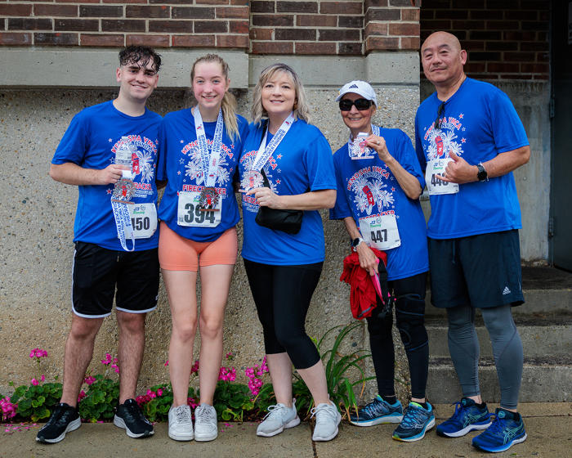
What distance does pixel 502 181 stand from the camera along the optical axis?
10.8ft

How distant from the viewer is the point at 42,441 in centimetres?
338

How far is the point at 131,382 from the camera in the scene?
3.62 m

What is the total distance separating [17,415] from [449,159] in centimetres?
314

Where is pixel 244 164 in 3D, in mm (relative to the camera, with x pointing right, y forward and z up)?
(-236, 3371, 366)

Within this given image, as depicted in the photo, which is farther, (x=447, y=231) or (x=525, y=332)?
(x=525, y=332)

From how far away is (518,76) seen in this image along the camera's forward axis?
18.2ft

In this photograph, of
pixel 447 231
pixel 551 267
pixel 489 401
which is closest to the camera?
pixel 447 231

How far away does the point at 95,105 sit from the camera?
150 inches

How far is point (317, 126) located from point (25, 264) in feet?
7.36

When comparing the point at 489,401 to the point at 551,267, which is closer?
the point at 489,401

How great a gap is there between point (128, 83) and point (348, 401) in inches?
93.2

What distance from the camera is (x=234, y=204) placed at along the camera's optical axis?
3521 millimetres

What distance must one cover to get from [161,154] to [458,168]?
1.70 m

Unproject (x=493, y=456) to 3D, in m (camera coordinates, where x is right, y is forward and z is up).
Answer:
(1.11, 3.16, -1.22)

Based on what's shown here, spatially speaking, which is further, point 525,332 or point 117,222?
point 525,332

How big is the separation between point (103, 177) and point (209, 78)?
31.8 inches

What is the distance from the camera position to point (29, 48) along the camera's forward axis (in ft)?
13.0

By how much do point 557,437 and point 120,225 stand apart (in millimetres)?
2797

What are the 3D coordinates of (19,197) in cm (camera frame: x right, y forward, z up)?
(-184, 407, 22)

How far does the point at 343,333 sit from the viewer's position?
4.00 meters

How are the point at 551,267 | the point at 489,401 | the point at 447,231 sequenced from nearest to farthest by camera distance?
the point at 447,231 < the point at 489,401 < the point at 551,267

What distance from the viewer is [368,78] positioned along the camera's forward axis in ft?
13.3
